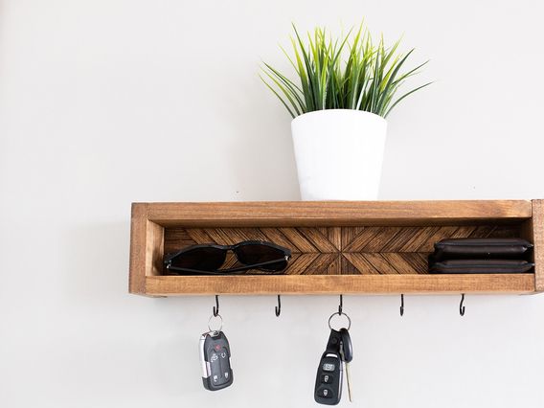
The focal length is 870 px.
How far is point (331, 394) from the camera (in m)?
0.95
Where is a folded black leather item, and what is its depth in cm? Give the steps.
Position in the image: (481, 266)
Endpoints: (429, 267), (533, 266)
Size in pixels = √((533 - 429)² + (267 - 266)²) = 104 px
Physical size ≈ 11.2 cm
Distance from the camera = focal length × physical size / size in pixels = 870 × 11.2 / 104 = 93.7 cm
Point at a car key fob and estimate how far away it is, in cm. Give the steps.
Position in the image: (329, 373)
Endpoints: (326, 403), (334, 330)
Size in pixels = √((334 - 326)² + (403 - 330)²) = 73 px
Physical size ≈ 8.1 cm
Distance from the camera = focal length × physical size / size in pixels = 870 × 8.1 / 73 = 96.5 cm
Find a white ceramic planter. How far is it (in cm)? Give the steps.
Position in the image: (339, 154)
Endpoints: (329, 109), (349, 199)
Size in pixels = √((349 - 329)² + (199 - 109)²) = 92 px
Physical size ≈ 10.1 cm
Distance from the camera = focal length × physical size / size in pixels = 870 × 10.1 / 92 = 95.5 cm
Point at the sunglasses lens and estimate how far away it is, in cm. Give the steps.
Position in the image: (200, 259)
Endpoints: (171, 261), (226, 255)
Size in pixels = √((226 - 171)² + (261 - 255)²) = 55 px
Physical size ≈ 6.1 cm
Distance from the camera = focal length × physical size / size in pixels = 870 × 6.1 / 55 = 96.5 cm
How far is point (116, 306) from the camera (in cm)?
102.9
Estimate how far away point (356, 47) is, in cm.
103.3
